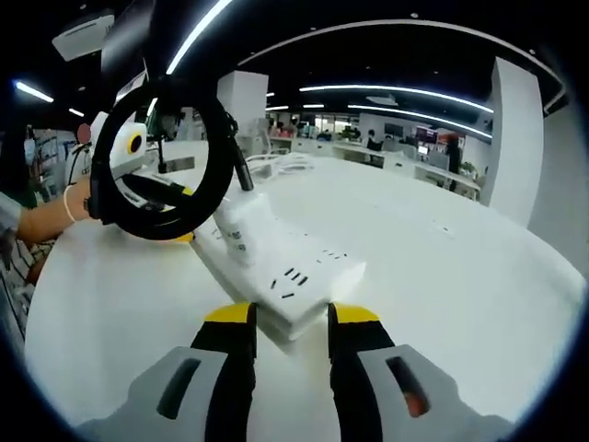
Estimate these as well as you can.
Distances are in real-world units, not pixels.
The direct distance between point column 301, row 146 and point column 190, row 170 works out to 8 feet.
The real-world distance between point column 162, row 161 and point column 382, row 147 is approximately 10 feet.
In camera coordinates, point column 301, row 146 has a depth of 9 feet.
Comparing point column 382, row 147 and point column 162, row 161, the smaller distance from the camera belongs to point column 162, row 161.
